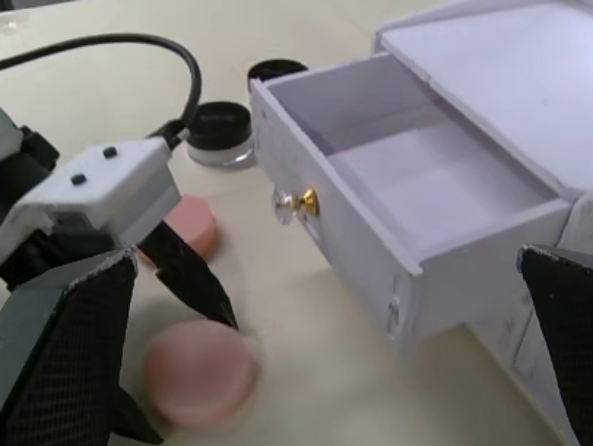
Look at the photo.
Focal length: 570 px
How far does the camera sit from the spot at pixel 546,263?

9.3 cm.

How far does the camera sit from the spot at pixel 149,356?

28.9 cm.

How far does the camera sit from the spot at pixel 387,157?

29.9 cm.

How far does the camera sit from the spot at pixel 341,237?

23.1 cm.

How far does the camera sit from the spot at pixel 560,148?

22.9 cm.

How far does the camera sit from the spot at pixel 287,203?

24.9 cm.

